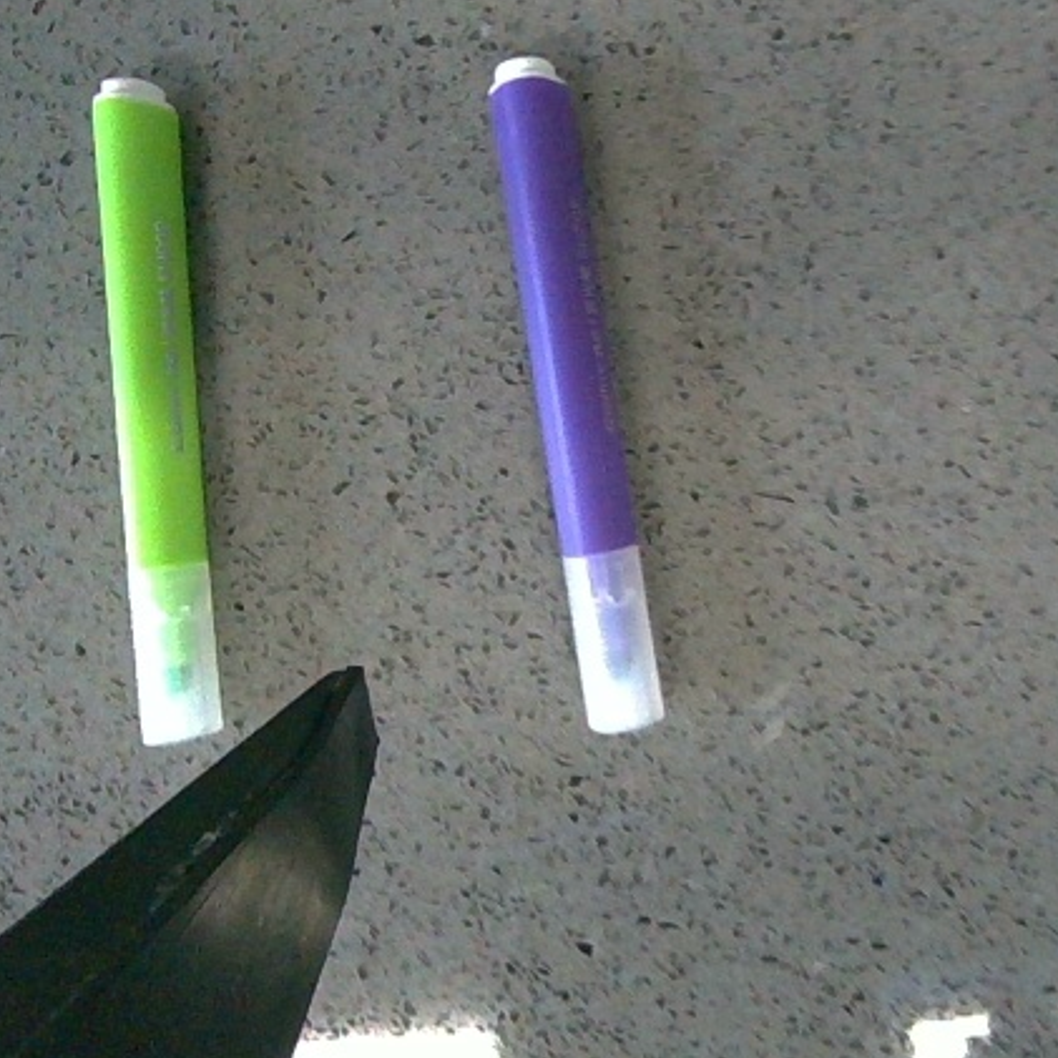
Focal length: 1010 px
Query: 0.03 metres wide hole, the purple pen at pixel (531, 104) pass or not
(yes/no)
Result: Yes
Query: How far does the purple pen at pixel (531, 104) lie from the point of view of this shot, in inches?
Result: ~7.7 inches
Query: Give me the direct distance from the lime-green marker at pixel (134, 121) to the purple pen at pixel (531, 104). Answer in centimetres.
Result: ~8.0 centimetres
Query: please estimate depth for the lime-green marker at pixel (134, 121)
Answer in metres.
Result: ~0.198 metres
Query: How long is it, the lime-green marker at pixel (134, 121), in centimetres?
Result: ~13.2 centimetres
